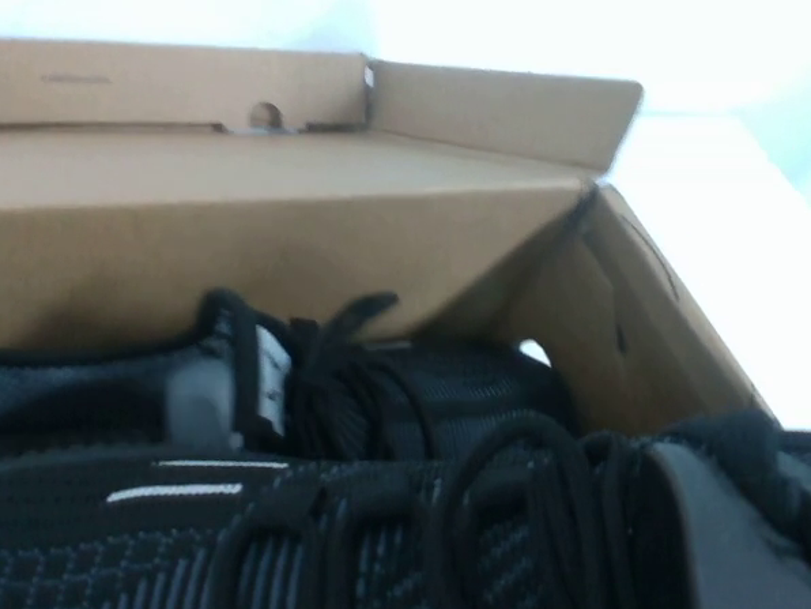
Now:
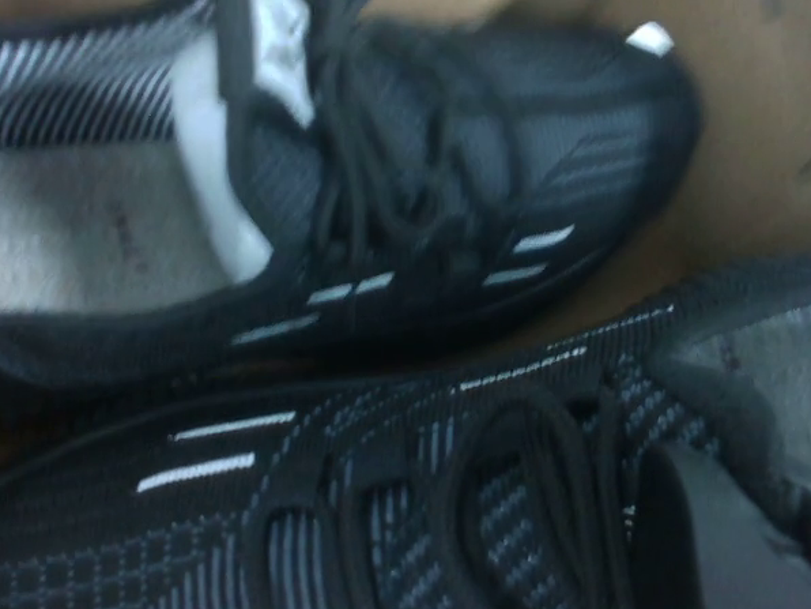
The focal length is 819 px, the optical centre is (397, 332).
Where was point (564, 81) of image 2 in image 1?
[468, 390]
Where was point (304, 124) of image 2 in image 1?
[281, 432]
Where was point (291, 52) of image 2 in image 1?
[278, 385]
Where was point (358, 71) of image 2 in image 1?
[322, 394]
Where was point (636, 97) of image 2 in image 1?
[522, 402]
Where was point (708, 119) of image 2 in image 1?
[578, 417]
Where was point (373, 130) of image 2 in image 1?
[330, 435]
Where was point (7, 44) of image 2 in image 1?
[61, 365]
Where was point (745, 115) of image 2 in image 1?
[604, 418]
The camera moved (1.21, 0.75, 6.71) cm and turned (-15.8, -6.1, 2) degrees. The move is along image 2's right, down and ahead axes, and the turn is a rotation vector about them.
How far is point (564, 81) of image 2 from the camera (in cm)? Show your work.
In image 1: (468, 390)
Lens distortion: small
Without the rotation = (468, 390) rotated by (15.8, 6.1, -2) degrees = (558, 156)
Disparity in y = 156 - 81 = 75 px
Pixels from centre = 156 - 332 = -176 px
Depth = (focal length * move down - pixels from centre * move ahead) / disparity = (819 * 0.75 - (-176) * 6.71) / 75 = (614.25 - (-1180.96)) / 75 = 1795.21 / 75 = 23.9 cm
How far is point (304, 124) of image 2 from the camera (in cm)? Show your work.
In image 1: (281, 432)
Lens distortion: small
Without the rotation = (281, 432) rotated by (15.8, 6.1, -2) degrees = (369, 207)
Disparity in y = 207 - 124 = 83 px
Pixels from centre = 207 - 332 = -125 px
Depth = (focal length * move down - pixels from centre * move ahead) / disparity = (819 * 0.75 - (-125) * 6.71) / 83 = (614.25 - (-838.75)) / 83 = 1453 / 83 = 17.5 cm
